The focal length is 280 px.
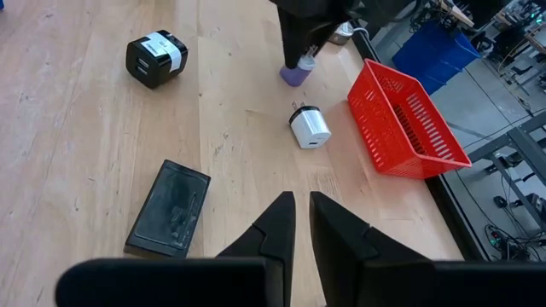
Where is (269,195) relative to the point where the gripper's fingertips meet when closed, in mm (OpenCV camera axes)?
(-15, 16, 125)

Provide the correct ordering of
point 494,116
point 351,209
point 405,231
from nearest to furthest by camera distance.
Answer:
1. point 351,209
2. point 405,231
3. point 494,116

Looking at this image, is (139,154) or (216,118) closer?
(139,154)

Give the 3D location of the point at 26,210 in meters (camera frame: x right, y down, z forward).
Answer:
(-0.136, 0.030, 0.150)

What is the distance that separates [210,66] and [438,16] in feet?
10.13

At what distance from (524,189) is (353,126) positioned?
109.32 inches

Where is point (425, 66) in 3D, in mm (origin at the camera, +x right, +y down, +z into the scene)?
(1492, -869, 2711)

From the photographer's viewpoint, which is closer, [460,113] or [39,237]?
[39,237]

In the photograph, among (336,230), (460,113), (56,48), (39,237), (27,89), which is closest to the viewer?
(336,230)

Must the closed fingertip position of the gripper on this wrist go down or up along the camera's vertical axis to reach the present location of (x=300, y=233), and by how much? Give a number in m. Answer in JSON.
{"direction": "down", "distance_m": 0.046}

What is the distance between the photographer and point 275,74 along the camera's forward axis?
1.116 feet

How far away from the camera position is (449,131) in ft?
1.15

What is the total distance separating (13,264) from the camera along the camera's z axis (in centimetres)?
13.6

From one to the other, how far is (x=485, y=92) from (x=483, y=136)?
167.8cm

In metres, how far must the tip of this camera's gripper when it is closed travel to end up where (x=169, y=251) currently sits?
0.10

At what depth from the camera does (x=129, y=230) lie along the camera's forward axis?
0.554 ft

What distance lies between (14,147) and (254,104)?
19.1 centimetres

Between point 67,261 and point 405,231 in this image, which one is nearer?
point 67,261

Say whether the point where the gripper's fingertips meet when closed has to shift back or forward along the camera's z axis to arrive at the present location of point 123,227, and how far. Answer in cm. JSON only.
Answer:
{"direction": "forward", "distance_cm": 5.9}

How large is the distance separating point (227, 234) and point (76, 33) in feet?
0.69

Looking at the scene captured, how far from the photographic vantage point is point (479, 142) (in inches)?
114.16

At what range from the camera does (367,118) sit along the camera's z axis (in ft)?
1.13

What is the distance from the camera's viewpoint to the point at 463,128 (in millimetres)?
2935

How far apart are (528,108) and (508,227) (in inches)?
142.98

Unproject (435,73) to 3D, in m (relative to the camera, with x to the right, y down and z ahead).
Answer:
(1.607, -0.809, 2.733)

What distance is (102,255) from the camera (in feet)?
0.51

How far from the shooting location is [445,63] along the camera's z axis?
263.7 centimetres
